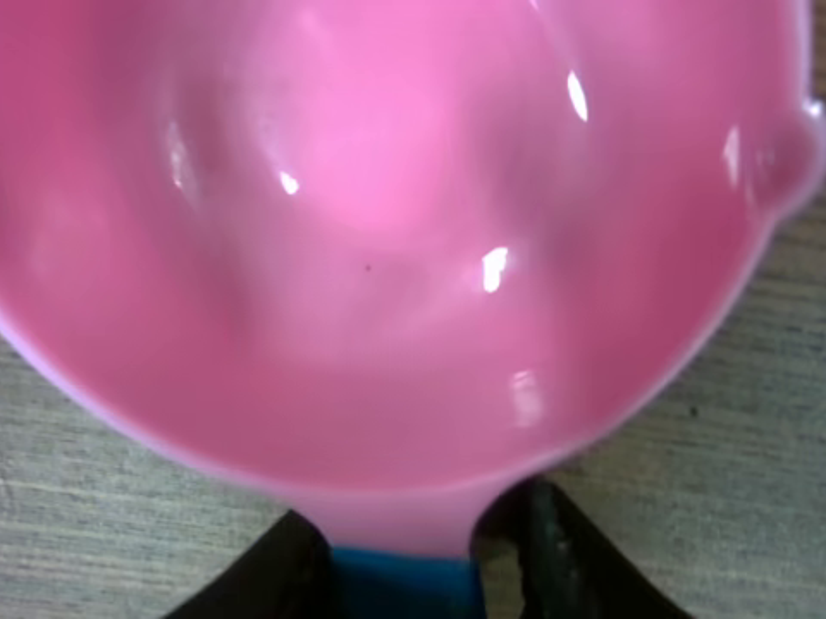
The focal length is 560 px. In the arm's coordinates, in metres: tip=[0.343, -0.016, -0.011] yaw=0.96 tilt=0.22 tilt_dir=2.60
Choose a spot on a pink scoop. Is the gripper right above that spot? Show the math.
Pink scoop: at (358, 232)
Where the gripper would land: (438, 508)
Error right in the picture ≈ -0.012 m
Error up in the picture ≈ 0.047 m
Picture right, in the arm's axes = (cos(yaw), sin(yaw)) = (cos(0.96), sin(0.96)) = (0.574, 0.819)
Picture up, in the arm's axes = (-sin(yaw), cos(yaw)) = (-0.819, 0.574)
Move = error right × picture right + error up × picture up = -0.012 × (0.574, 0.819) + 0.047 × (-0.819, 0.574) = (-0.045, 0.017) m
Target = tip + move = (0.343, -0.016) + (-0.045, 0.017) = (0.298, 0.001) m
Length of the move = √((-0.045)² + 0.017²) = 0.048 m
Lined up (within 0.02 m)? 0.048 ≥ 0.02, so no
